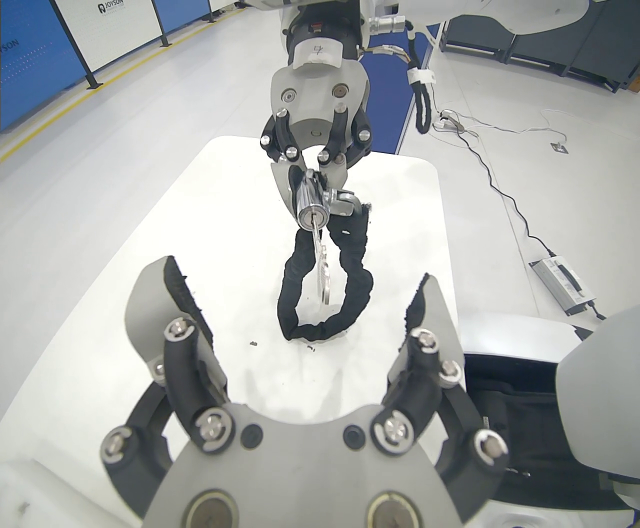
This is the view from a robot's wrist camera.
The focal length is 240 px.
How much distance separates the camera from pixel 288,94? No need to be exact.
18 cm

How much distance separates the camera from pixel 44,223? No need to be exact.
133 cm

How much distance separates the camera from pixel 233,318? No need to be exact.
36 cm

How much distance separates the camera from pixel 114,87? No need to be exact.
244 cm

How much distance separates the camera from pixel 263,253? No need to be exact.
43 cm

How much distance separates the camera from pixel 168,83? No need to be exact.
243 cm

